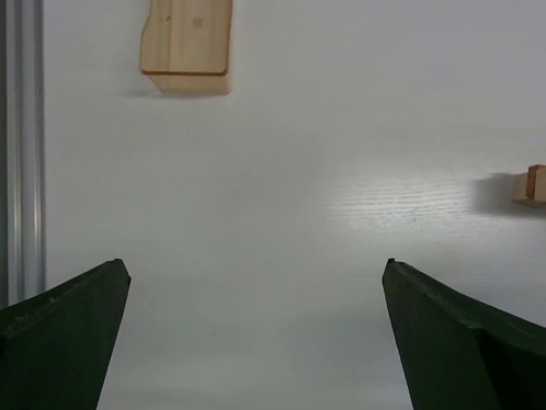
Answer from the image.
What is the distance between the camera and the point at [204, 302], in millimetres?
~436 millimetres
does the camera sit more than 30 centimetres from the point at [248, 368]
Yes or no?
yes
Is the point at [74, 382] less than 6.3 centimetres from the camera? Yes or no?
no
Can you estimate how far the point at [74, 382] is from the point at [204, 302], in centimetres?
~33 centimetres
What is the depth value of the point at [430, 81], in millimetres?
~451 millimetres
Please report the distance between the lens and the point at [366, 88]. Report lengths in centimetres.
~45 centimetres
